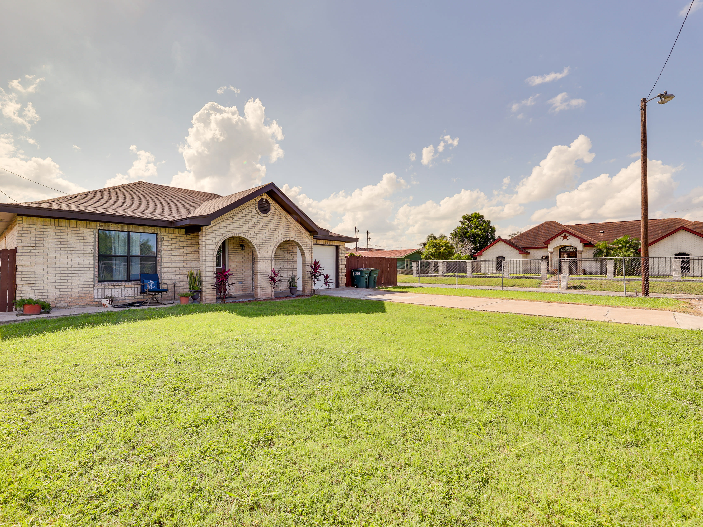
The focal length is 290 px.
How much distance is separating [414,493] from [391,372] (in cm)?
204

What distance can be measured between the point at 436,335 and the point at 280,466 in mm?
4413

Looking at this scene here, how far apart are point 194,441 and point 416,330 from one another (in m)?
4.88

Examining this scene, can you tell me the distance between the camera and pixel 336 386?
3.55 metres

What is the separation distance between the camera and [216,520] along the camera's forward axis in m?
1.70

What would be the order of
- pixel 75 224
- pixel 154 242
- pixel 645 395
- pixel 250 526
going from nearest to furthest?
pixel 250 526, pixel 645 395, pixel 75 224, pixel 154 242

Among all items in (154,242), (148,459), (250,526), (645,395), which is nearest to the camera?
(250,526)

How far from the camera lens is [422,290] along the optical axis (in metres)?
16.8

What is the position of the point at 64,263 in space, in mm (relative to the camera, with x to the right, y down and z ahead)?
(-8891, 8, 8339)

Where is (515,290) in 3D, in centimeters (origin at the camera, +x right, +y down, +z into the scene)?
(917, 157, 1681)

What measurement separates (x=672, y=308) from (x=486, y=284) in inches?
452

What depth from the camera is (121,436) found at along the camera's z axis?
243 cm

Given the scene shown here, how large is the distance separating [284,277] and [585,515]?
1303 centimetres

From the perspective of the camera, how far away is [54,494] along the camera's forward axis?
1.82m

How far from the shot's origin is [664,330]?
654 centimetres

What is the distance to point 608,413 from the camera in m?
3.08

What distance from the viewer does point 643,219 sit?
14075 mm

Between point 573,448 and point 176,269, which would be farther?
point 176,269

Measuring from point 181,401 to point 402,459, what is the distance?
7.90 feet

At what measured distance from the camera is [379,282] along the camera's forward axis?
19.3m

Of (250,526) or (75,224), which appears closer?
(250,526)

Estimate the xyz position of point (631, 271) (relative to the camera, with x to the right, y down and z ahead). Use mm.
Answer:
(20006, 570, 22024)

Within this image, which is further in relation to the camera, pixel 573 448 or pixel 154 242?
pixel 154 242
